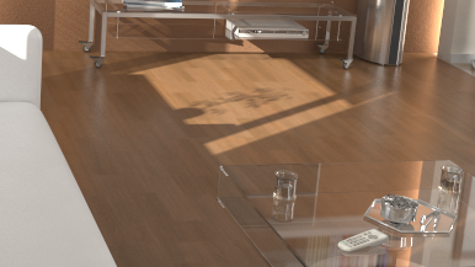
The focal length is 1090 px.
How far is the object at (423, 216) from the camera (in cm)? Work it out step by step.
Opposite edges: (363, 214), (456, 218)
Real size ~ 29.5 cm
Apparent size = sqrt((456 - 363)**2 + (218 - 214)**2) = 93 px
Distance from the camera = focal length * real size / apparent size = 1090 * 29.5 / 93 = 345.8 cm
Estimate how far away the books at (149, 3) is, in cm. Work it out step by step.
Opposite edges: (123, 4), (182, 2)
Real size ~ 34.4 cm
Apparent size = sqrt((182 - 123)**2 + (4 - 2)**2) = 59 px
Distance from the camera = focal length * real size / apparent size = 1090 * 34.4 / 59 = 635.5 cm
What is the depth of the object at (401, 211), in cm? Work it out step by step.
Opposite edges: (381, 209), (416, 209)
Real size ~ 11.1 cm
Apparent size = 416 - 381 = 35 px
Distance from the camera = focal length * real size / apparent size = 1090 * 11.1 / 35 = 345.7 cm
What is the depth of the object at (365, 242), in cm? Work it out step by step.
Opposite edges: (338, 248), (386, 234)
Real size ~ 14.7 cm
Apparent size = sqrt((386 - 338)**2 + (248 - 234)**2) = 50 px
Distance from the camera = focal length * real size / apparent size = 1090 * 14.7 / 50 = 320.5 cm
